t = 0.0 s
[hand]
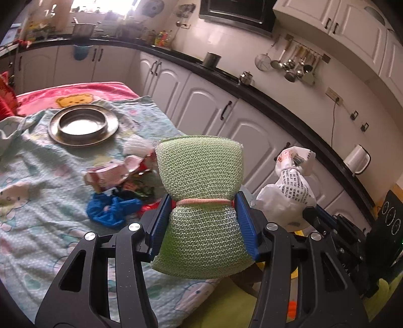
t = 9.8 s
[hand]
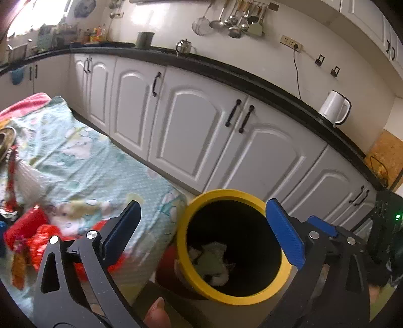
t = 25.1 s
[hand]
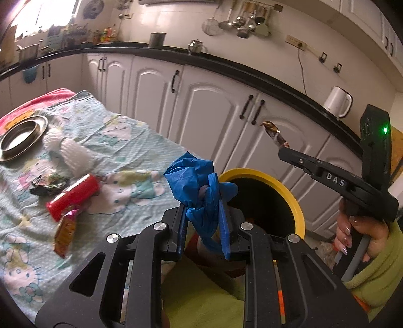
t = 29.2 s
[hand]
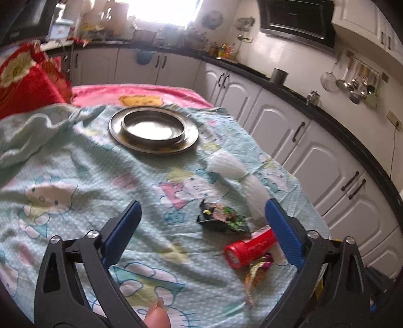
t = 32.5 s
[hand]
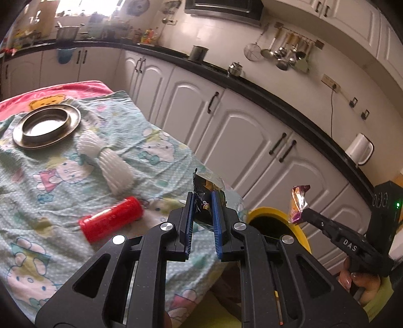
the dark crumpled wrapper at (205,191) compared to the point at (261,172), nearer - the dark crumpled wrapper at (205,191)
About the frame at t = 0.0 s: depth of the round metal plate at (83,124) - 30 cm
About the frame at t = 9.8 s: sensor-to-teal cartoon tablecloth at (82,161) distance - 23 cm
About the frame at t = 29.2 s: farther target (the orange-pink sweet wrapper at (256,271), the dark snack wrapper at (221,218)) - the dark snack wrapper
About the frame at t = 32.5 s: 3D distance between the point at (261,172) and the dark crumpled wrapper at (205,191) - 69 cm
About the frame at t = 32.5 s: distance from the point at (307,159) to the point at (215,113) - 52 cm
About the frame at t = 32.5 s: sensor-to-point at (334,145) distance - 81 cm
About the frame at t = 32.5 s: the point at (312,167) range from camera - 58 cm
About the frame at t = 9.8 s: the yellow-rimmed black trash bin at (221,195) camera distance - 36 cm
